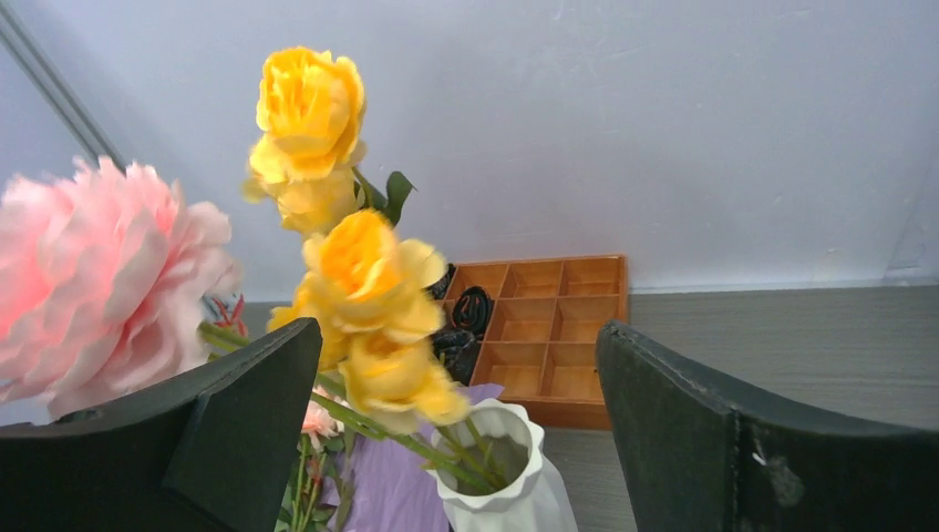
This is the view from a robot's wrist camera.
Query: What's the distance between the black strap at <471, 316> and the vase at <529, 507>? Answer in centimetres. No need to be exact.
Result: About 38 centimetres
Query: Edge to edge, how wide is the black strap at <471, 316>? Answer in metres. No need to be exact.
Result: About 0.05 metres
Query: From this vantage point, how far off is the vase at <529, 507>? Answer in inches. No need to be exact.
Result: About 11 inches
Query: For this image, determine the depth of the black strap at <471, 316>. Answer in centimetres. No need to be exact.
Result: About 64 centimetres
